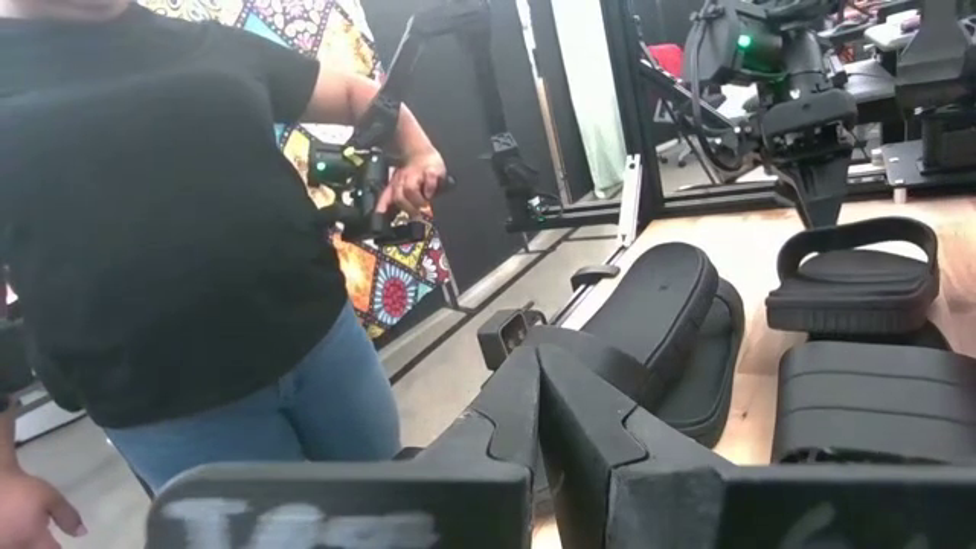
lateral correction for the black slide located at column 906, row 412: right
the strap located at column 886, row 229 left/right of gripper: right
tool tip to the strap located at column 886, row 229 along axis: 28 cm
vertical aim offset for the black slide located at column 906, row 412, gripper frame: down by 8 cm
camera range to the black slide located at column 906, row 412: 23 cm
